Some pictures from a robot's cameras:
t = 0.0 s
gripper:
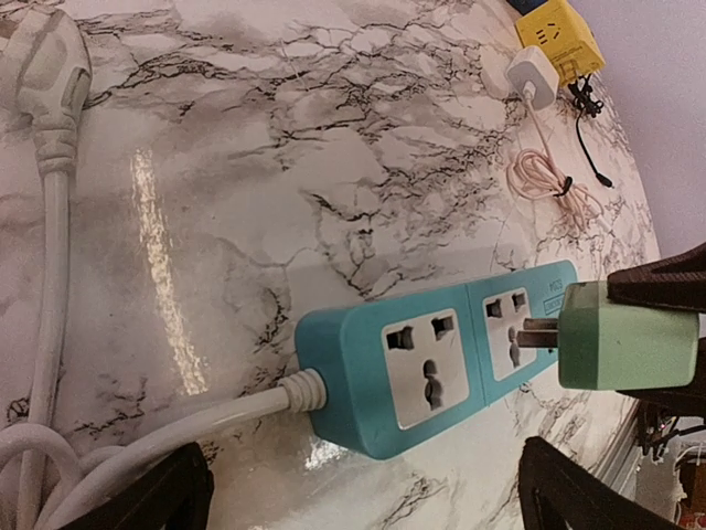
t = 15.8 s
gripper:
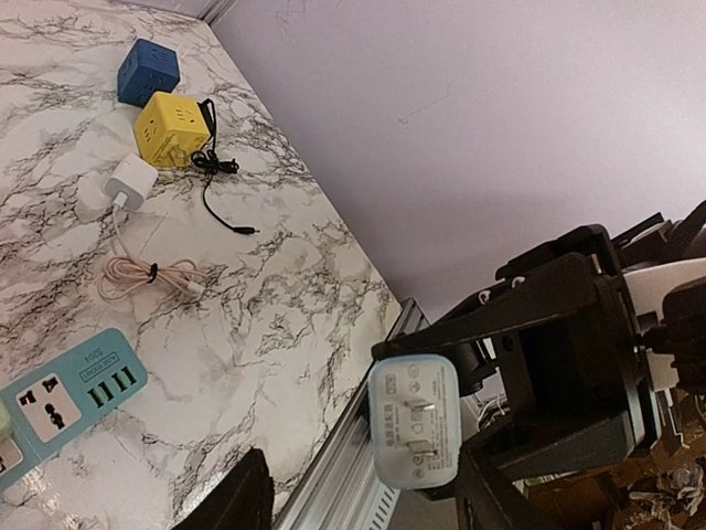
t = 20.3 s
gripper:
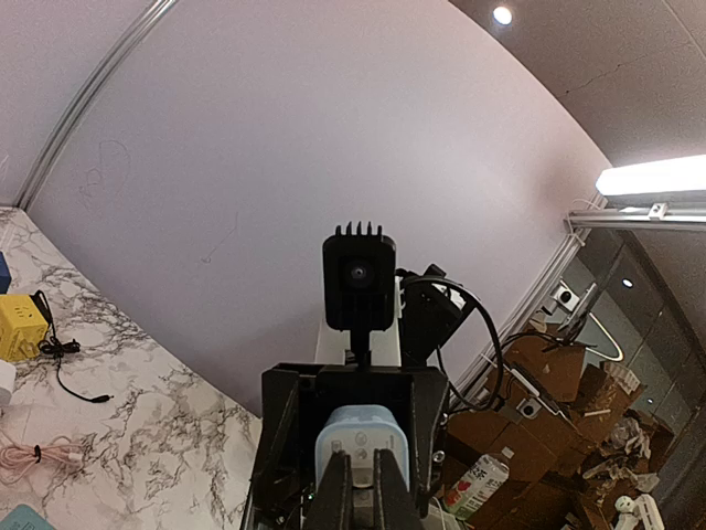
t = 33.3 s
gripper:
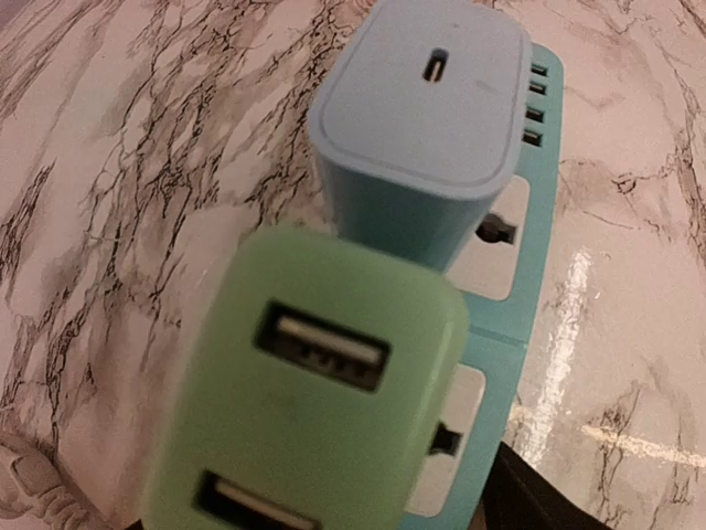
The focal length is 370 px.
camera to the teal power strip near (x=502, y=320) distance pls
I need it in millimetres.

Relative to the camera, the teal power strip near (x=502, y=320) sits at a depth of 77 mm.

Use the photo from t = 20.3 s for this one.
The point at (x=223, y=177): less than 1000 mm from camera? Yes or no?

yes

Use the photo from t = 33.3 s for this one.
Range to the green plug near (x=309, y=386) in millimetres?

Relative to the camera, the green plug near (x=309, y=386) sits at a depth of 32 mm.

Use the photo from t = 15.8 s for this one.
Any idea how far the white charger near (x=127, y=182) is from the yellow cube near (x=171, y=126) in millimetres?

A straight line from the white charger near (x=127, y=182) to the yellow cube near (x=171, y=126) would be 76 mm long.

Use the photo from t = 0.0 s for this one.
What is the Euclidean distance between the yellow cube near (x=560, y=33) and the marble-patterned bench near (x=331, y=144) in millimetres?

The 3D distance between the yellow cube near (x=560, y=33) and the marble-patterned bench near (x=331, y=144) comes to 267 mm.

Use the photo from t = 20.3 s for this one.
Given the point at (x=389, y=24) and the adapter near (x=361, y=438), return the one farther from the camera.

From the camera's viewpoint, the farther of the point at (x=389, y=24) and the adapter near (x=361, y=438) is the point at (x=389, y=24).

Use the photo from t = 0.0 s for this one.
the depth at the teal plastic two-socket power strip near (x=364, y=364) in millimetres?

The distance between the camera and the teal plastic two-socket power strip near (x=364, y=364) comes out to 104 mm.

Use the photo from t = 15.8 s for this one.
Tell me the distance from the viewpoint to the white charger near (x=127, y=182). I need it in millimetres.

The white charger near (x=127, y=182) lies at roughly 289 mm from the camera.

